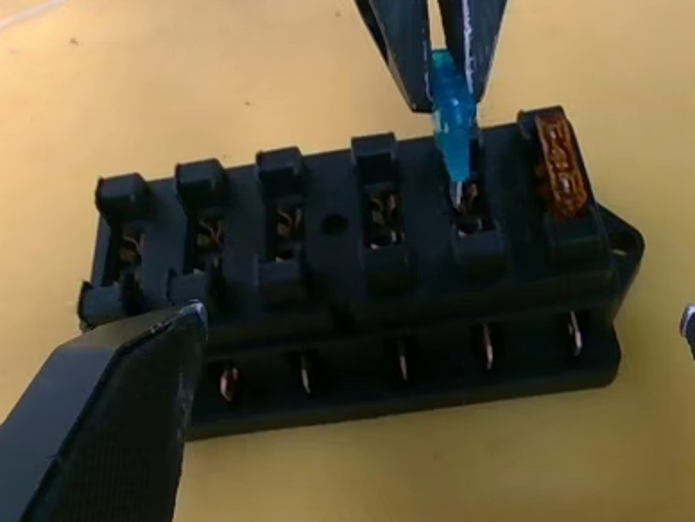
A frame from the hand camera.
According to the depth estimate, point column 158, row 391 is 8.5 centimetres from the camera.
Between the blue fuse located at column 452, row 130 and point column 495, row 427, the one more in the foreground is the blue fuse located at column 452, row 130.
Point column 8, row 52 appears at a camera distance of 21.2 centimetres.
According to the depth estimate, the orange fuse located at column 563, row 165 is 11.5 centimetres from the camera.
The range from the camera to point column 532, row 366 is 11.9 centimetres.
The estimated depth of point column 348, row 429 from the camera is 13.5 centimetres.
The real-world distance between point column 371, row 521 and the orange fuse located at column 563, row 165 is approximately 6.9 centimetres.
